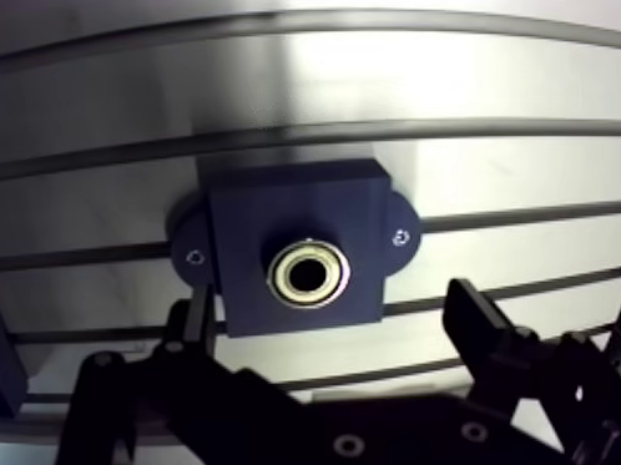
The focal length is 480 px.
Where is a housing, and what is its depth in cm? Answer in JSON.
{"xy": [258, 206], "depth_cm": 19.3}
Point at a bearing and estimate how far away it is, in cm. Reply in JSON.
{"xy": [311, 246], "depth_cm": 19.5}
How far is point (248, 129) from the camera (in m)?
0.20
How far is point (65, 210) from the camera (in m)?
0.21
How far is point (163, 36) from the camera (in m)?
0.18
